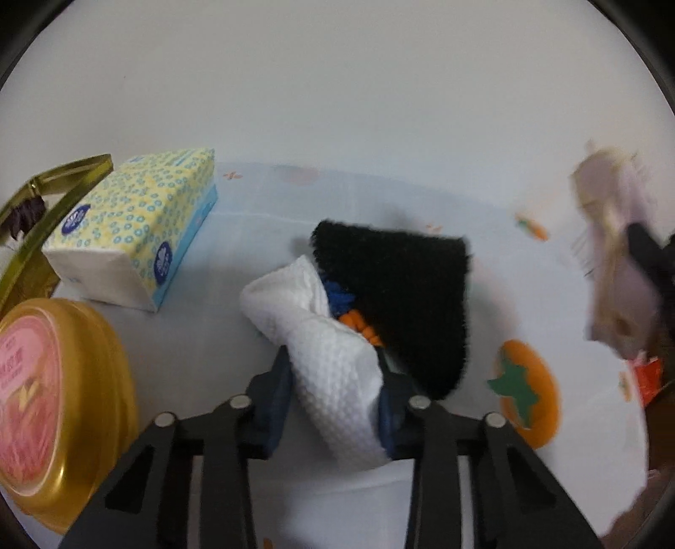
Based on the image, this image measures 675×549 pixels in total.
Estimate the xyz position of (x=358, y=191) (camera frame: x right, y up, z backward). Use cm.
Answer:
(3.1, 9.8, -24.9)

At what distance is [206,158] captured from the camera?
0.471ft

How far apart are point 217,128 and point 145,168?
14.1 cm

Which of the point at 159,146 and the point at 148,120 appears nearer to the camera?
the point at 148,120

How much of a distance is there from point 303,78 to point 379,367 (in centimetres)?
25.9

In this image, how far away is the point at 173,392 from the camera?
0.096 m

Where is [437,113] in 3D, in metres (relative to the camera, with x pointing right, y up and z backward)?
(0.120, 0.192, -0.217)

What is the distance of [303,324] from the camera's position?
0.104 metres

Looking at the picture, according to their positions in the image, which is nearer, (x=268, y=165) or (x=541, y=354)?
(x=541, y=354)

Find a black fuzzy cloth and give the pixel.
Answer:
[404, 295]

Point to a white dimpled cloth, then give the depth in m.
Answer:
[329,338], 0.099 m

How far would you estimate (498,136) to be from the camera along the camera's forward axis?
0.748 ft

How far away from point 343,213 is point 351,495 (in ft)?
0.655

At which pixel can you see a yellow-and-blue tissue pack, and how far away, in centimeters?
(135, 224), 9.0 centimeters

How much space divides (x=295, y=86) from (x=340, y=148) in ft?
0.288

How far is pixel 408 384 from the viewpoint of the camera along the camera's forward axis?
0.282ft

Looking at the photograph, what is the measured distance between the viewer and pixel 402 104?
0.699 feet

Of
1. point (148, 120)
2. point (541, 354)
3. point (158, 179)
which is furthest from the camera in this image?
point (148, 120)

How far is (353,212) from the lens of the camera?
21.8 centimetres

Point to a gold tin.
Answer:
(50, 199)

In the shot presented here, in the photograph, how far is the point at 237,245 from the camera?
0.540 feet
